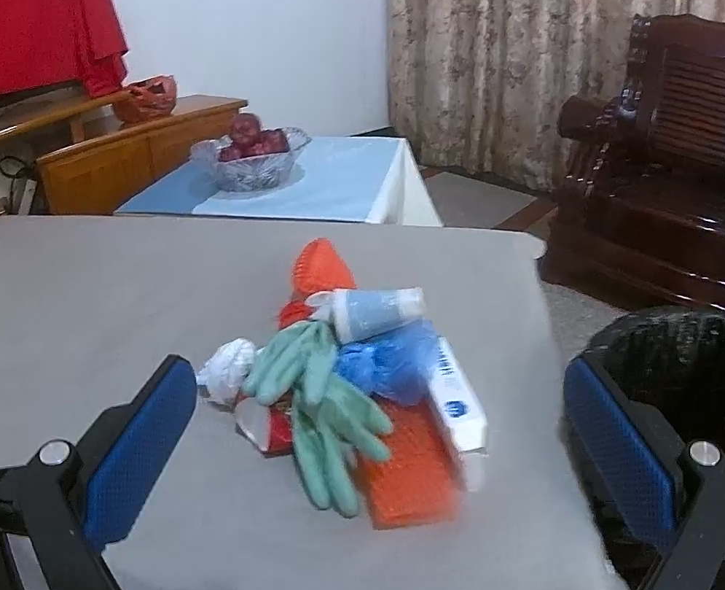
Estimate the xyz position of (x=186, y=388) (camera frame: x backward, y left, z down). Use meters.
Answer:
(-0.108, 0.045, 0.025)

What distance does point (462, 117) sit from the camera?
2328mm

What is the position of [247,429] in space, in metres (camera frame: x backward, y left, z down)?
(-0.373, 0.100, 0.119)

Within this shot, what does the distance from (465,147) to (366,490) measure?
7.782 ft

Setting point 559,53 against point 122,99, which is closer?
point 122,99

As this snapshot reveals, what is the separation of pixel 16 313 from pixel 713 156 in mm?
2106

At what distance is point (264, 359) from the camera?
0.374 m

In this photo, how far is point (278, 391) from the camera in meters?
0.337

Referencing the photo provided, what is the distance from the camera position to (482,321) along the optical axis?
506mm

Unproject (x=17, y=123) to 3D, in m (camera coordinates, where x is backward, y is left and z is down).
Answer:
(-0.963, 1.032, -0.459)

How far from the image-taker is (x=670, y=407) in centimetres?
45.3

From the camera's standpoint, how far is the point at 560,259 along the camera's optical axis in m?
1.393

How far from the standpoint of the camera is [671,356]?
1.426 feet

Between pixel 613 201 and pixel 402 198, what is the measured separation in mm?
664

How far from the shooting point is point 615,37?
153.6cm

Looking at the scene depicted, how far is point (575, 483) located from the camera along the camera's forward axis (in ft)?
1.022

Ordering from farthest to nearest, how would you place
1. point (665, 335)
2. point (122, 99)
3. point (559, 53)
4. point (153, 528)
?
point (559, 53)
point (122, 99)
point (665, 335)
point (153, 528)

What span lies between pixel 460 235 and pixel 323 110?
198.5 centimetres

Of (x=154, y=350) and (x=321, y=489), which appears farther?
(x=154, y=350)

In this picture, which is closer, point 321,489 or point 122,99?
point 321,489

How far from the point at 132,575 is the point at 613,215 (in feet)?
4.559

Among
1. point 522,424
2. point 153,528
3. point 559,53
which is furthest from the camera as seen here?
point 559,53

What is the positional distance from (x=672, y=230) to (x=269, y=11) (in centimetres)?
201.7
